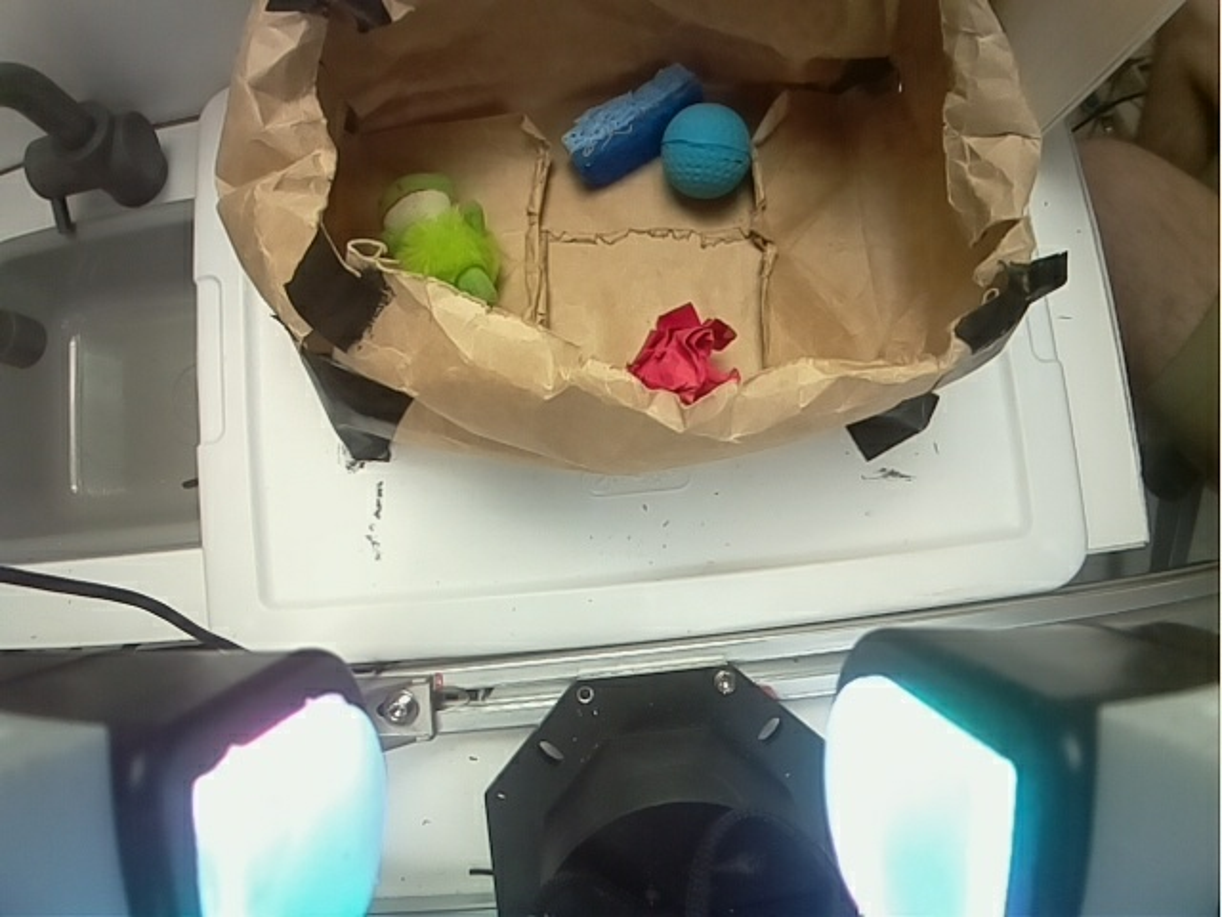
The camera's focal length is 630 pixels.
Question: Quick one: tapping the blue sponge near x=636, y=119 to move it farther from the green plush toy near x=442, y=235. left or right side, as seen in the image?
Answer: left

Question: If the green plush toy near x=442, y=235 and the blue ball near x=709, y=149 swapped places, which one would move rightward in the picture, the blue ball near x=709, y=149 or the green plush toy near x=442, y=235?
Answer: the green plush toy

